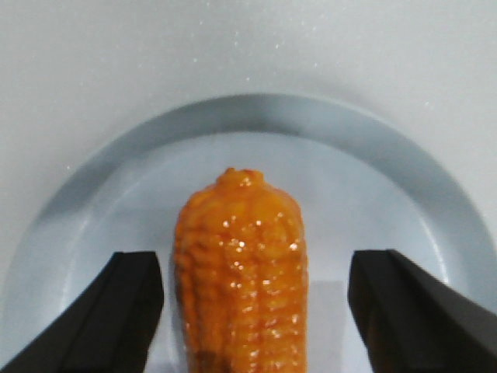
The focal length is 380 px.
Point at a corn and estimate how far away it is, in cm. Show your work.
Pixel: (241, 256)
Edge pixels: (175, 270), (307, 270)
Size in the image = 307 - 175 = 132 px
Real size: about 4.2 cm
Distance = focal length * real size / size in the image = 380 * 4.2 / 132 = 12.1 cm
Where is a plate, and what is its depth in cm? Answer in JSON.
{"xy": [368, 189], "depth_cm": 14.9}
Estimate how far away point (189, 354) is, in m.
0.125
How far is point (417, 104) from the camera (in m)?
0.149
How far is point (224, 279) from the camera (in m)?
0.113
